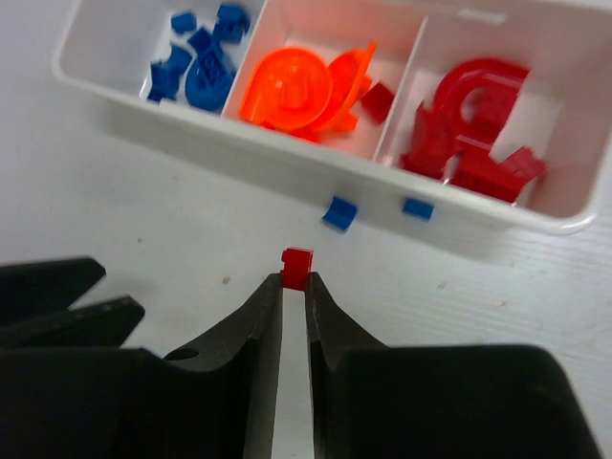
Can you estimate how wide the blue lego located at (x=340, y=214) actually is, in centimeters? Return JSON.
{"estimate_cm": 1.6}

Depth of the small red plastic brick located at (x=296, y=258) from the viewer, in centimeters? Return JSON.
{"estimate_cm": 14.5}

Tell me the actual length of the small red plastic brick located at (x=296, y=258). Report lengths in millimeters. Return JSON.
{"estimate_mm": 16}

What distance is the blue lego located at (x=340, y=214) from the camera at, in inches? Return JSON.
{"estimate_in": 8.8}

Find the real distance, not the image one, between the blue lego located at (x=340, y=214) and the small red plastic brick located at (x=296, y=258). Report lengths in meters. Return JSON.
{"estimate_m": 0.083}

